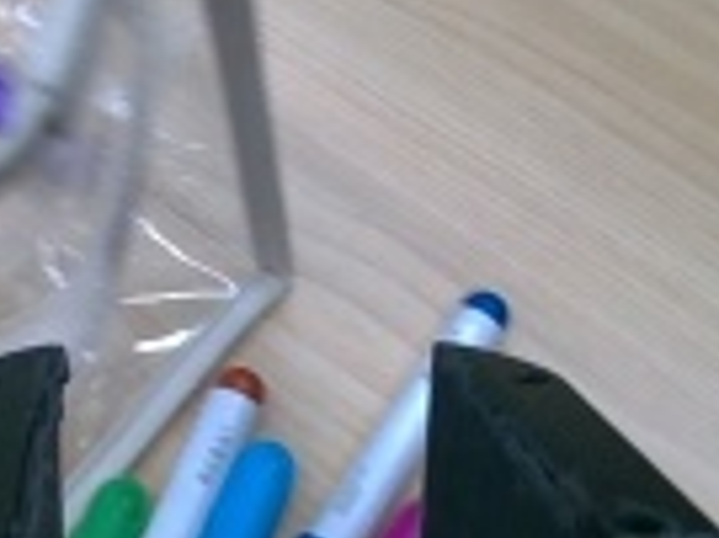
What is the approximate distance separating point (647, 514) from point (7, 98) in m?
0.314

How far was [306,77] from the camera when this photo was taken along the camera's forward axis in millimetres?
387

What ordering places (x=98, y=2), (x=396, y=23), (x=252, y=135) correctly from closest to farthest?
(x=98, y=2) → (x=252, y=135) → (x=396, y=23)

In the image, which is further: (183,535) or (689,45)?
(689,45)

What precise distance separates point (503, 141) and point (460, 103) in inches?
0.75

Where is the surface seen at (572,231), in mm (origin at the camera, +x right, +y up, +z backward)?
(62, 11, -367)

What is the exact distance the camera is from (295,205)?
363mm

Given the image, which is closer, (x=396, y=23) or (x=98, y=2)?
(x=98, y=2)

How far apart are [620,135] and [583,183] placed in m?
0.022

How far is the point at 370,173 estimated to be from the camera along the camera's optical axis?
1.217 feet

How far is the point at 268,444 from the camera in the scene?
310 mm

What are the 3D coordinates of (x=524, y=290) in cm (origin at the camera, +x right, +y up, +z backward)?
(4.7, -0.7, -35.6)

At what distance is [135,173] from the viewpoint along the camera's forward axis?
1.156 ft

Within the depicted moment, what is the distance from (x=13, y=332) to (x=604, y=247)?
7.01 inches

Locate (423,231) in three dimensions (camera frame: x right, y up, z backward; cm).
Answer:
(1.8, 1.1, -36.3)

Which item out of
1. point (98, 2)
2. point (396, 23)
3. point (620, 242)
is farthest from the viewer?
point (396, 23)

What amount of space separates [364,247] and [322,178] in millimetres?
28

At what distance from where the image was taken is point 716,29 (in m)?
0.410

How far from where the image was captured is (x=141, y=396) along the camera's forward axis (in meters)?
0.320

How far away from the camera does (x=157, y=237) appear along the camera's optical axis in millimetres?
352

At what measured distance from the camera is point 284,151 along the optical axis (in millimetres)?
372

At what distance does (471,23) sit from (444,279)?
0.098 meters

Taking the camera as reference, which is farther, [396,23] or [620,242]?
[396,23]
